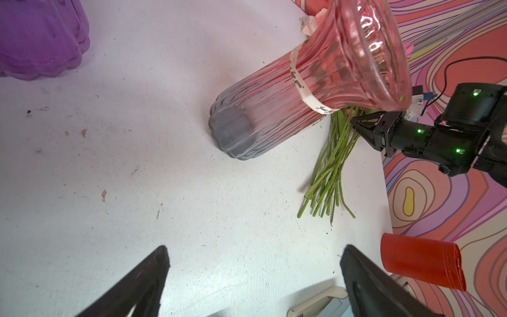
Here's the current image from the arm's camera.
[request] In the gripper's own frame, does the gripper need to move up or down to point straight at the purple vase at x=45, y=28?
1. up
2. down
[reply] 1.
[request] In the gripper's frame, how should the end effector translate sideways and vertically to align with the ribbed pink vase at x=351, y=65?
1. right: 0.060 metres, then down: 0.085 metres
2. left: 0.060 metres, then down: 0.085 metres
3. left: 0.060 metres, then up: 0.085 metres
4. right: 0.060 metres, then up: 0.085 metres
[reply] 4.
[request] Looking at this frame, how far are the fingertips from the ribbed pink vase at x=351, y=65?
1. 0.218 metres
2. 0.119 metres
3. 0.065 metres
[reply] 2.
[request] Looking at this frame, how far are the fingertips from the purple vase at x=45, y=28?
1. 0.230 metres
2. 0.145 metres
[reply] 1.
